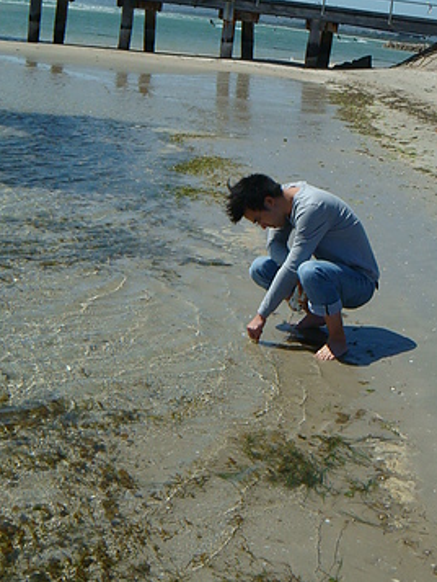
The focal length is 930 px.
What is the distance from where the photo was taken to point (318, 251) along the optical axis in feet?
18.2

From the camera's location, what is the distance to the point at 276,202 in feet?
16.8

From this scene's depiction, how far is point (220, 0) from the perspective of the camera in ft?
101

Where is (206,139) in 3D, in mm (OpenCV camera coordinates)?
(-170, -2106, 12864)

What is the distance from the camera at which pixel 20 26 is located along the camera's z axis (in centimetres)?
5878

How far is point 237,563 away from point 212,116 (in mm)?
12777

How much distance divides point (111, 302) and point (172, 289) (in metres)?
0.53

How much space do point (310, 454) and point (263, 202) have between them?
4.79 feet

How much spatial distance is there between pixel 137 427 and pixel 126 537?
92 cm

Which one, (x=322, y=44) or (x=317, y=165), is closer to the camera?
(x=317, y=165)

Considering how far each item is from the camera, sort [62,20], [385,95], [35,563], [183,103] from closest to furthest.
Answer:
[35,563] < [183,103] < [385,95] < [62,20]

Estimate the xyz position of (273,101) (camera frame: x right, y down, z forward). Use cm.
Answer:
(112, -388, 1894)

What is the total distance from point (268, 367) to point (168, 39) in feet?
186

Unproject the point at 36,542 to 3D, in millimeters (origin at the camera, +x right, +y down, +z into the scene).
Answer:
(-652, 901, 3423)

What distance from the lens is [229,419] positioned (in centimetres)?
457

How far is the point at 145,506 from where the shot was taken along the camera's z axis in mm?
3733

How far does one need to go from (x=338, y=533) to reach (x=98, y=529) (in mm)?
916

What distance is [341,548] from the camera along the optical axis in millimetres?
3534

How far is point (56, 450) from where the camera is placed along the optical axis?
13.4 ft

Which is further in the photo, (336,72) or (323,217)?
(336,72)

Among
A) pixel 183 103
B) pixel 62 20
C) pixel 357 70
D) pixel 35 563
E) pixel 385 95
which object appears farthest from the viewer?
pixel 62 20

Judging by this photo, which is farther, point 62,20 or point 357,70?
point 62,20

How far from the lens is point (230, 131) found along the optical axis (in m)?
13.9
